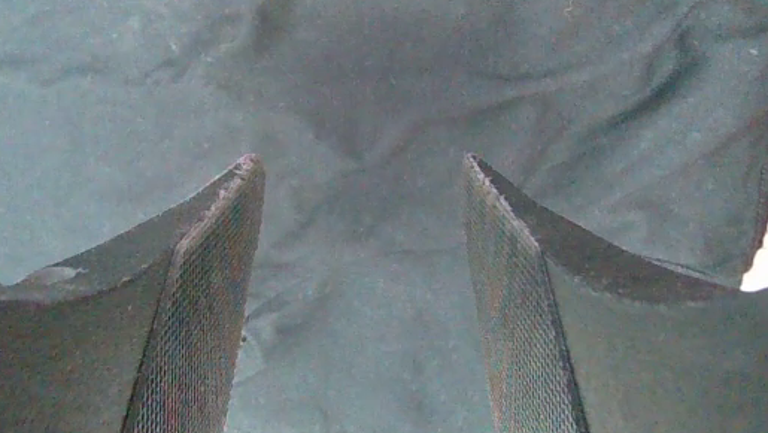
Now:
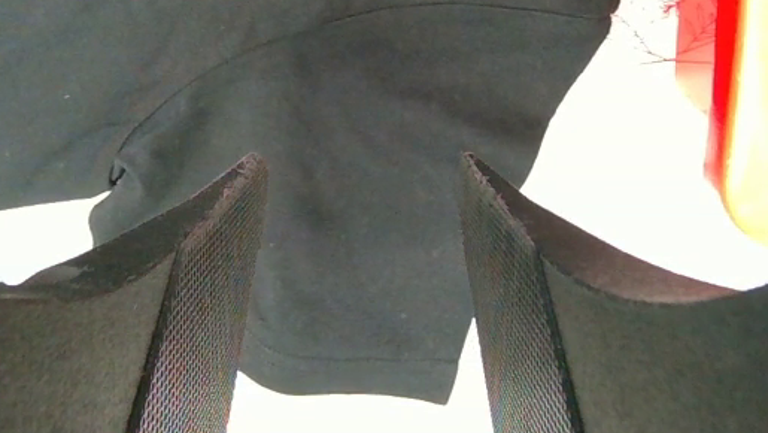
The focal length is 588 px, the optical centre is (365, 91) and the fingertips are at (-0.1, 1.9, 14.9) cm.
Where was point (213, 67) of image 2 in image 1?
[348, 263]
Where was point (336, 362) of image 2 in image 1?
out of view
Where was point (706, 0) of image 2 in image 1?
out of view
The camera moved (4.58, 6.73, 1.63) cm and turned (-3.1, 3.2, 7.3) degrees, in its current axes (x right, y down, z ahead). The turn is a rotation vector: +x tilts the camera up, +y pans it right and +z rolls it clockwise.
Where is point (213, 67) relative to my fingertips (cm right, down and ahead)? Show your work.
In image 1: (348, 263)
Lens distortion: small
Corrected for the turn = (348, 263) rotated by (3.1, -3.2, -7.3) degrees = (335, 232)
Parallax in y = 232 - 67 = 165 px
Pixels from centre = 232 - 91 = 141 px
Depth = (focal length * move down - pixels from centre * move ahead) / parallax = (588 * 6.73 - 141 * 1.63) / 165 = (3957.24 - 229.83) / 165 = 3727.41 / 165 = 22.6 cm
Right of the camera = (x - centre x) * depth / focal length = (213 - 365) * 22.6 / 588 = -5.8 cm
Down from the camera = (y - centre y) * depth / focal length = (67 - 91) * 22.6 / 588 = -0.9 cm
From the fingertips = (right, down, depth) - fingertips = (-5.8, -0.9, 22.6) - (-0.1, 1.9, 14.9) = (-5.7, -2.8, 7.7) cm
Would the fingertips close on that exact spot? no
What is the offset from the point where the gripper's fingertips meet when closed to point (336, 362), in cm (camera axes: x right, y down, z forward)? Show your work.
In image 1: out of view, so can't triangulate
Depth ≈ 26.4 cm
Right of the camera = (x - centre x) * depth / focal length = (336 - 365) * 26.4 / 588 = -1.3 cm
Down from the camera = (y - centre y) * depth / focal length = (362 - 91) * 26.4 / 588 = 12.2 cm
From the fingertips = (right, down, depth) - fingertips = (-1.3, 12.2, 26.4) - (-0.1, 1.9, 14.9) = (-1.2, 10.3, 11.5) cm
Would the fingertips close on that exact spot? no
